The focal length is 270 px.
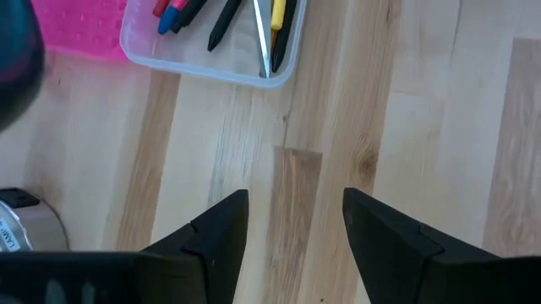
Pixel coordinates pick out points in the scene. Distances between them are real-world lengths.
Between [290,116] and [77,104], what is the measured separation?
0.631 feet

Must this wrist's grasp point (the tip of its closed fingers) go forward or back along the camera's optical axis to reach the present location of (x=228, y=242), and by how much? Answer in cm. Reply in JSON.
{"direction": "back", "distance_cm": 3.4}

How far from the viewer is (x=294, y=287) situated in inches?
8.68

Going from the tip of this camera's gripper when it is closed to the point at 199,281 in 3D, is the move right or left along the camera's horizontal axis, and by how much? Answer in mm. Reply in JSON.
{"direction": "left", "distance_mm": 25}

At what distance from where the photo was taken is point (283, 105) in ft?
0.746

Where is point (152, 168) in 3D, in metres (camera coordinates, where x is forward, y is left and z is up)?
(0.236, 0.103, -0.012)

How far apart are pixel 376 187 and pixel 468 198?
0.231 ft

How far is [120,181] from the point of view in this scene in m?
0.238

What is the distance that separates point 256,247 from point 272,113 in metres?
0.111

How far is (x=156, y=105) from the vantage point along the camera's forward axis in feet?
0.779

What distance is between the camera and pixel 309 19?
0.750ft

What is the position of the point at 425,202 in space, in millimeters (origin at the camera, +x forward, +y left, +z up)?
(214, -120, -37)

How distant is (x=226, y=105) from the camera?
23.2 cm

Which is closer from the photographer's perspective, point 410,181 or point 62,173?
point 410,181

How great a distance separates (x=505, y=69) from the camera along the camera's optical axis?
8.35 inches

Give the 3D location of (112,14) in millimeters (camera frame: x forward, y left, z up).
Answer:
(241, 143, 125)

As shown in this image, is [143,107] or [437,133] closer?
[437,133]

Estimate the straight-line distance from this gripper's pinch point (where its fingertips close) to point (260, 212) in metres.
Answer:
0.121

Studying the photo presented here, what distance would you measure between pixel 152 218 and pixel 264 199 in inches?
3.86

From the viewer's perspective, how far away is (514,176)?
8.19 inches

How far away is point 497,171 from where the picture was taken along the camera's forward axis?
0.687 feet

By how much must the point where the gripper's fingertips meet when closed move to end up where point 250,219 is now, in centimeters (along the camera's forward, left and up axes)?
(11.6, 2.8, -3.4)

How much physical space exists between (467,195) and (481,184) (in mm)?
14

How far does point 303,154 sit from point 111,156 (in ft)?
0.551
